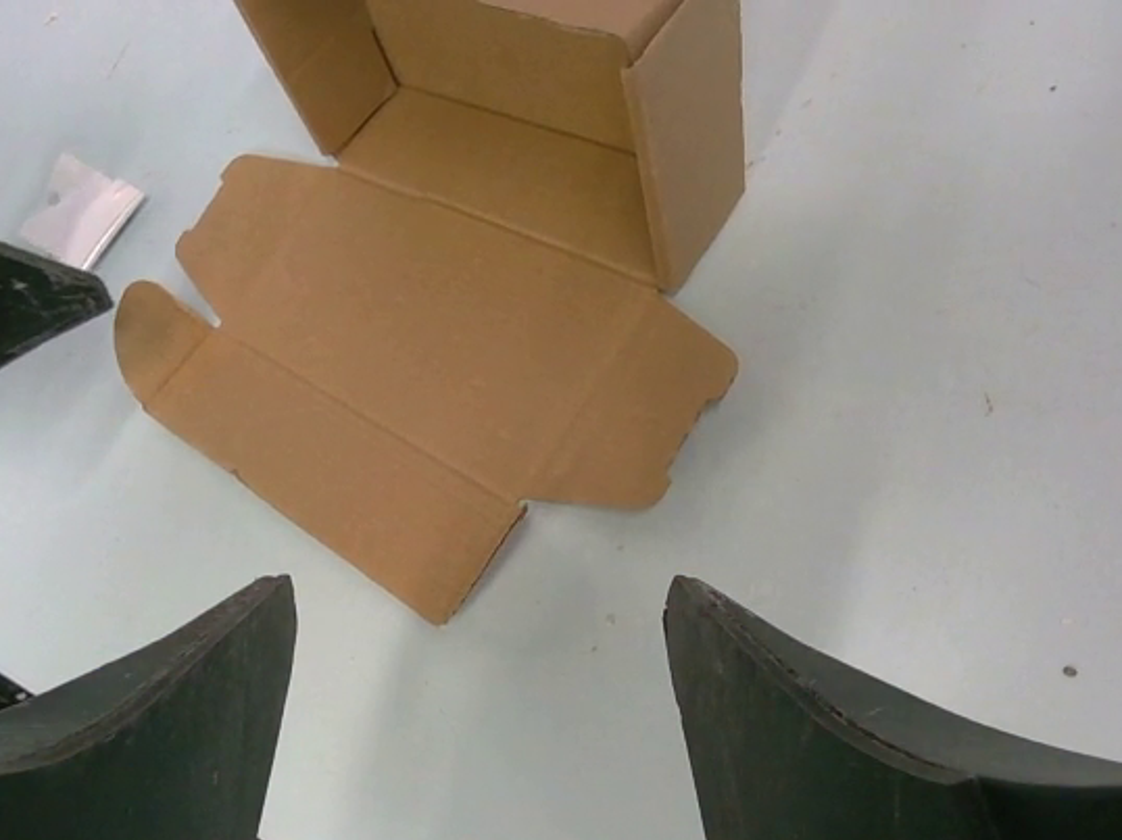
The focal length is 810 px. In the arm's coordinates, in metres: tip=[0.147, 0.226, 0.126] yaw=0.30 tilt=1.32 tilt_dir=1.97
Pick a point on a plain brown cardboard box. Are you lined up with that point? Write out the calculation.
Plain brown cardboard box: at (449, 344)
Where the gripper would land if lowered vertically: (625, 684)
Offset right in the image: about -0.055 m
Offset up in the image: about 0.130 m
Image right, in the arm's axes = (cos(yaw), sin(yaw)) = (cos(0.30), sin(0.30)) = (0.955, 0.296)
Image up, in the arm's axes = (-sin(yaw), cos(yaw)) = (-0.296, 0.955)
Move = offset right * image right + offset up * image up = -0.055 * (0.955, 0.296) + 0.130 * (-0.296, 0.955) = (-0.091, 0.108) m
Target = tip + move = (0.147, 0.226) + (-0.091, 0.108) = (0.056, 0.334) m
Distance to move = sqrt((-0.091)^2 + 0.108^2) = 0.141 m
Lined up (within 0.02 m)? 0.141 >= 0.02, so no
